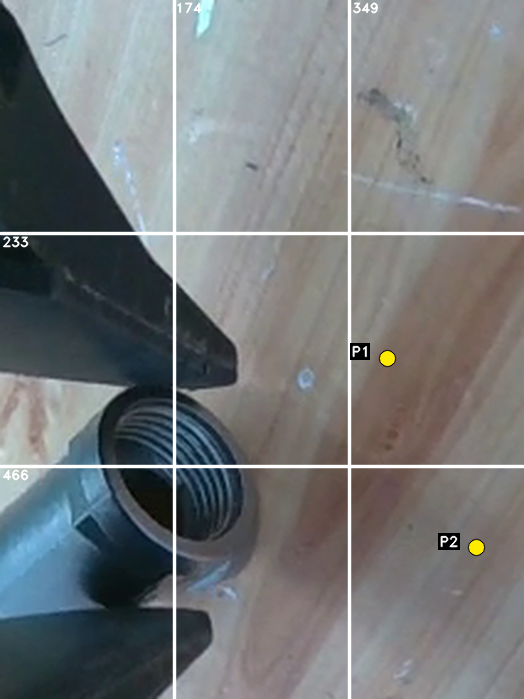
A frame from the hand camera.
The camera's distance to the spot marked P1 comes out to 14.6 centimetres.
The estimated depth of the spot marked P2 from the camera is 14.2 centimetres.
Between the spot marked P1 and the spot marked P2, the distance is 2.9 centimetres.
